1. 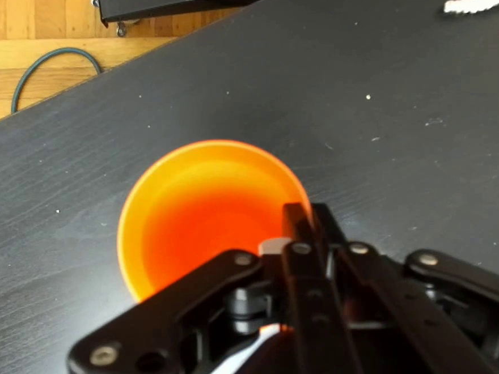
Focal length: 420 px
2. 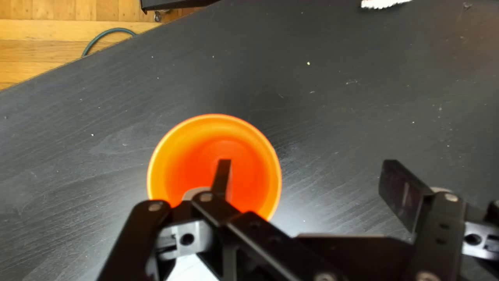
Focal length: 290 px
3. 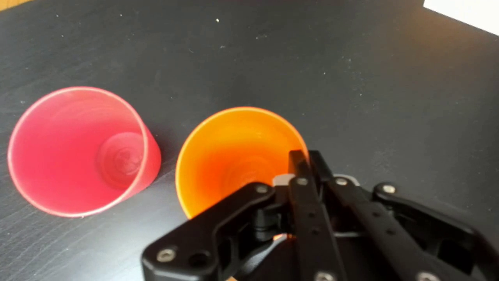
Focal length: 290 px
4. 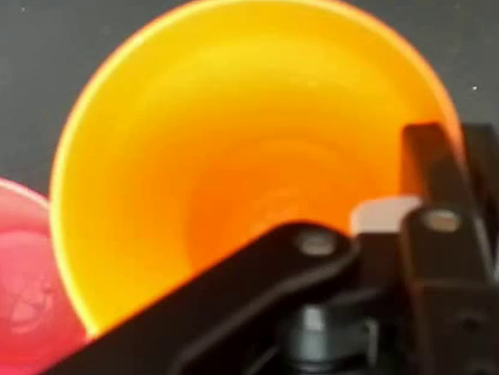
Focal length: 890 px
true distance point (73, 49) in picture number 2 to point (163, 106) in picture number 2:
597 millimetres
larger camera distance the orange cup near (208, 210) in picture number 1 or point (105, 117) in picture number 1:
point (105, 117) in picture number 1
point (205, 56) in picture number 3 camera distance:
270 millimetres
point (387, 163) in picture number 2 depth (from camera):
153 millimetres
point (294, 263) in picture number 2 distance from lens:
73 millimetres
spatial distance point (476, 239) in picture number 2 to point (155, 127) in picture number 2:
239 millimetres
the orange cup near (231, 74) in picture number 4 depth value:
194 millimetres
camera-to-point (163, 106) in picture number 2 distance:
265 millimetres
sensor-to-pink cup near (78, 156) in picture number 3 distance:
216 millimetres
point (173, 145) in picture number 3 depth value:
254 millimetres
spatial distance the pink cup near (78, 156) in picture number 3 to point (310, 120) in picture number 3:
197 millimetres
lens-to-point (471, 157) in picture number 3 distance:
278 millimetres
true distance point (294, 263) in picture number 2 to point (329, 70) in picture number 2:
230 millimetres
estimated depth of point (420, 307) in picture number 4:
101 millimetres
